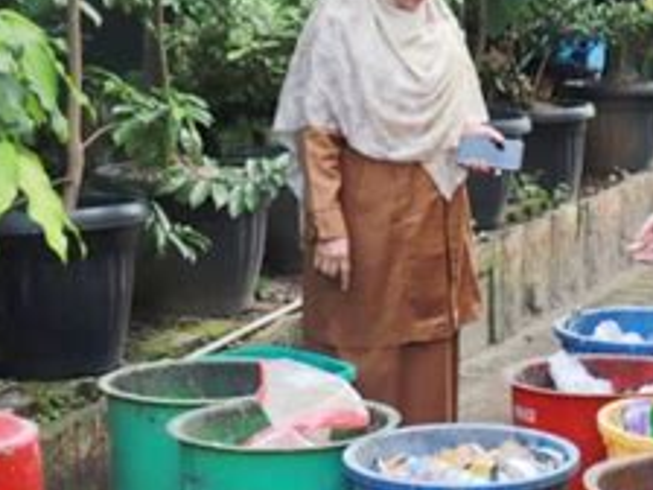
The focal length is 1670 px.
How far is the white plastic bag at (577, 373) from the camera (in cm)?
393.0
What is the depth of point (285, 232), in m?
6.438
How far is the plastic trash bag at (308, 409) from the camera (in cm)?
343.9
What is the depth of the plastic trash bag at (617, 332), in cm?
446.1
